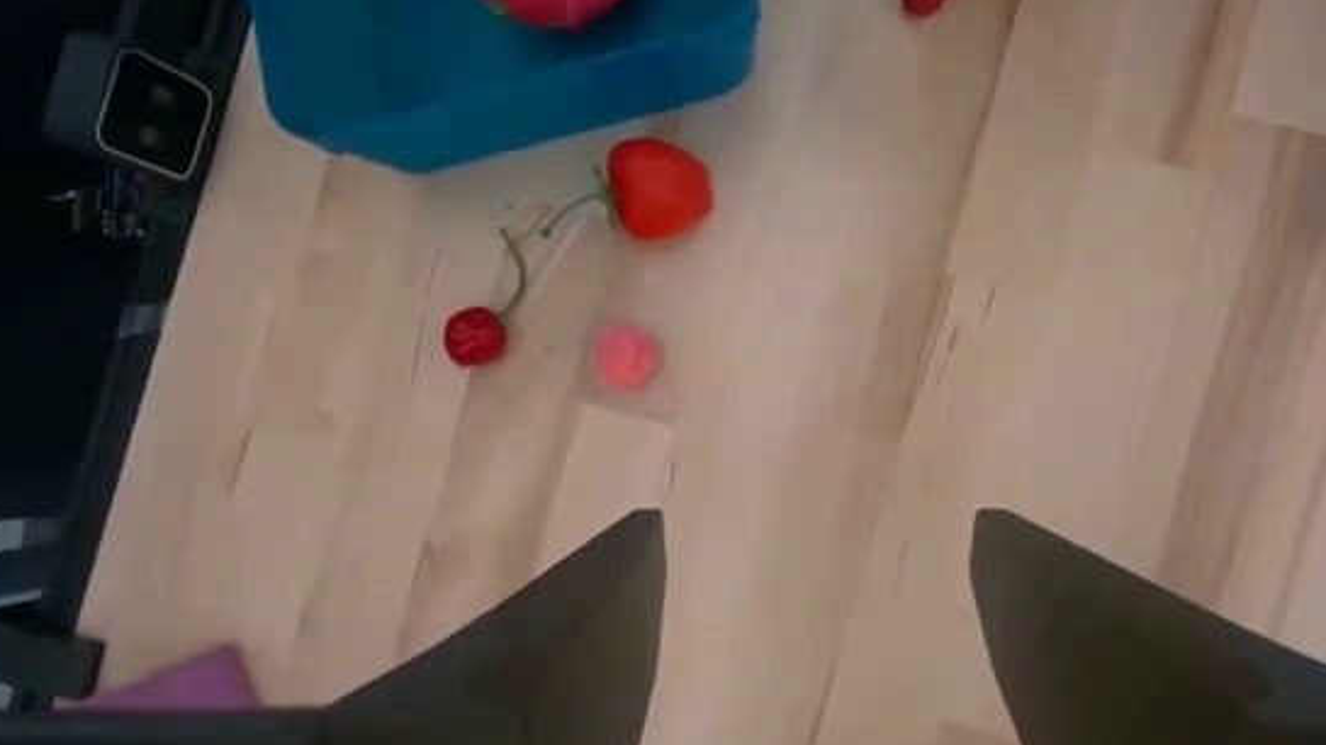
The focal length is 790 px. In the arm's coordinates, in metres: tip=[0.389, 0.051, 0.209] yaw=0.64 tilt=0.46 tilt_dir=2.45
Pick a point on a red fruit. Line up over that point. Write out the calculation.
Red fruit: pixel (660, 186)
Going straight down, the gripper lands at: (846, 488)
Offset right in the picture ~ -0.071 m
Offset up in the picture ~ 0.119 m
Picture right, in the arm's axes = (cos(yaw), sin(yaw)) = (cos(0.64), sin(0.64)) = (0.802, 0.597)
Picture up, in the arm's axes = (-sin(yaw), cos(yaw)) = (-0.597, 0.802)
Move = offset right * picture right + offset up * picture up = -0.071 * (0.802, 0.597) + 0.119 * (-0.597, 0.802) = (-0.128, 0.053) m
Goal = tip + move = (0.389, 0.051) + (-0.128, 0.053) = (0.261, 0.104) m
Distance to move = sqrt((-0.128)**2 + 0.053**2) = 0.139 m
Lined up to begin with (within 0.02 m)? 0.139 >= 0.02, so no
